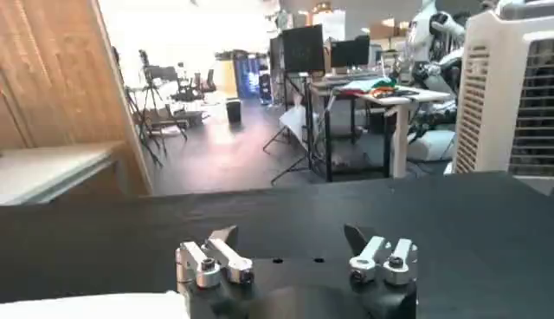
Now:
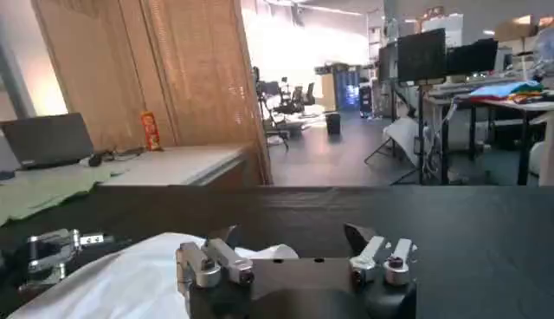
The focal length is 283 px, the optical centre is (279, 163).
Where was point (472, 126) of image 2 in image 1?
[352, 113]
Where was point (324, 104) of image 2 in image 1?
[226, 91]
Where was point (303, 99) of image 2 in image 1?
[203, 85]
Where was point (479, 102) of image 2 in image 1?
[351, 95]
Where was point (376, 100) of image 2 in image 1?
[274, 88]
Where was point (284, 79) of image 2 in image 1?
[180, 64]
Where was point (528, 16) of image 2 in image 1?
[392, 19]
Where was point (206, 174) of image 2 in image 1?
[55, 185]
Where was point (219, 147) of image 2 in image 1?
[82, 148]
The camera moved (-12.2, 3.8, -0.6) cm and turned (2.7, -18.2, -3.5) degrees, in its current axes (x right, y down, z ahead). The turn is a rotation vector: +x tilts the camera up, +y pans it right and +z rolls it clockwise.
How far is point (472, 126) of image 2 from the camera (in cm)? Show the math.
In image 1: (352, 113)
Lens distortion: small
Without the rotation = (352, 113) rotated by (-2.7, 18.2, 3.5) degrees = (463, 128)
Shift in x = 463 − 472 = -9 px, too small to triangulate
Depth by eye ≈ 299.5 cm
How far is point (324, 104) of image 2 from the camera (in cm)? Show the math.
In image 1: (226, 91)
Lens distortion: small
Without the rotation = (226, 91) rotated by (-2.7, 18.2, 3.5) degrees = (321, 105)
Shift in x = 321 − 324 = -3 px, too small to triangulate
Depth by eye ≈ 690.1 cm
